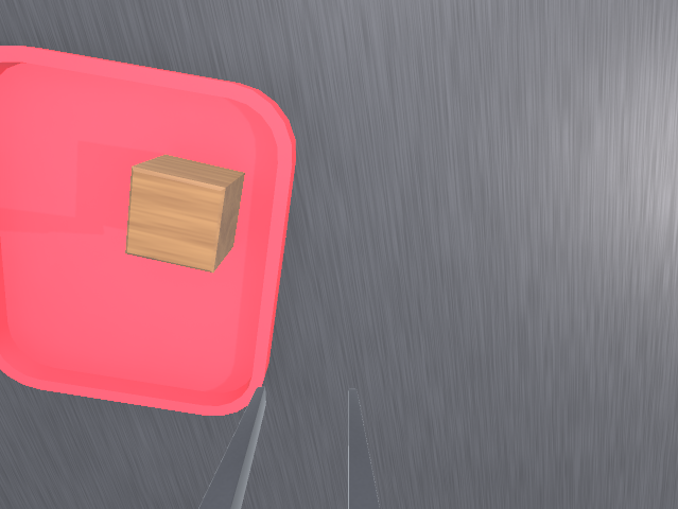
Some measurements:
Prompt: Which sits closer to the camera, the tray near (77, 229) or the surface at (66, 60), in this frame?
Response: The surface at (66, 60).

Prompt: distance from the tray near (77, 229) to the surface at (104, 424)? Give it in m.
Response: ~0.125 m.

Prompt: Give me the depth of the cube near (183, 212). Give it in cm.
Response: ~19.3 cm.

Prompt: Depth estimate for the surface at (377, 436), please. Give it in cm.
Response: ~28.0 cm.

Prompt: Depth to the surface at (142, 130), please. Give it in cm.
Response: ~22.1 cm.

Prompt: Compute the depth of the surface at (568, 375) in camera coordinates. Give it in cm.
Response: ~26.1 cm.

